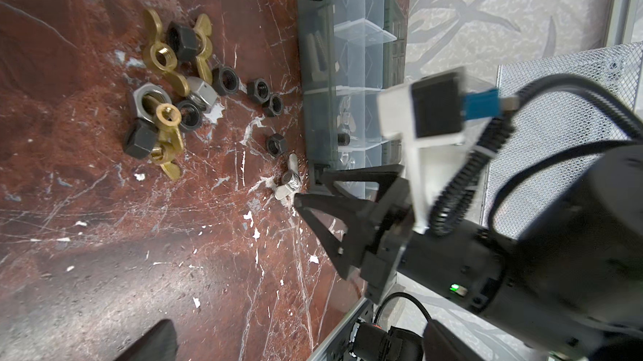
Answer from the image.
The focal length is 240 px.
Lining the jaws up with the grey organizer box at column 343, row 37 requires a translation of 5.4 cm to the right and 11.7 cm up.
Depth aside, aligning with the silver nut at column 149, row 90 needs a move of 9.9 cm to the left and 7.4 cm up.
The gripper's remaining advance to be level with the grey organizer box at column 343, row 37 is 30.1 cm.
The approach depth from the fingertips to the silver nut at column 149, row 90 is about 11.0 cm.
